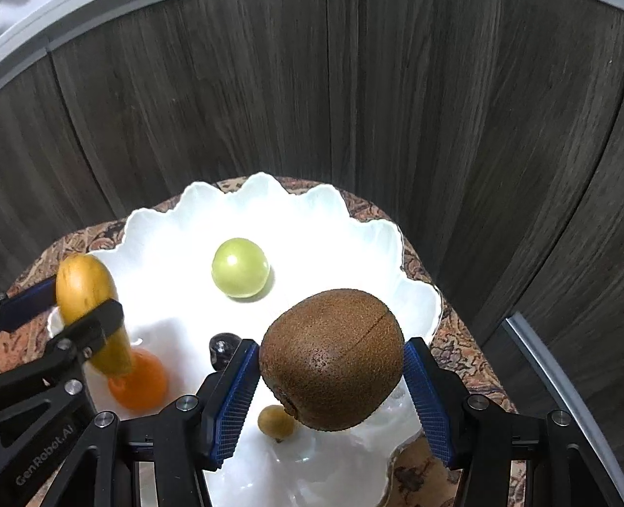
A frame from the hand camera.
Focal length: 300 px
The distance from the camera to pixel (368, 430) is 15.0 centimetres.
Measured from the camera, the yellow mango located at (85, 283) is 12.7 centimetres away.
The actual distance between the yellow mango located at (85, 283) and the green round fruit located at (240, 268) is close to 11.8 centimetres.
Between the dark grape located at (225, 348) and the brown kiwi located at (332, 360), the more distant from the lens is the dark grape.
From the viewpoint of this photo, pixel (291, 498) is 12.9 centimetres away.
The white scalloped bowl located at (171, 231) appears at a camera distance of 25.9 centimetres.
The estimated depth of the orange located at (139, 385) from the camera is 16.9 centimetres.
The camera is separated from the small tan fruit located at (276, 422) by 16.3 centimetres.
